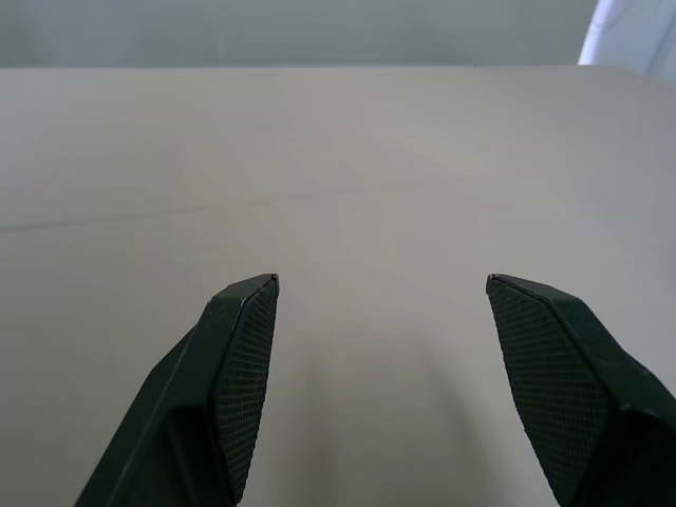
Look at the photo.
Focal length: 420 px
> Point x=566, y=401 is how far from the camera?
About 6.8 cm.
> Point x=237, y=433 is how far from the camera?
About 6.9 cm.
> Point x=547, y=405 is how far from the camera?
About 7.4 cm.
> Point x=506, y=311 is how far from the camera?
About 9.3 cm.
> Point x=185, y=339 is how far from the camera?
About 6.9 cm.
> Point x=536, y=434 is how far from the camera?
About 7.7 cm.
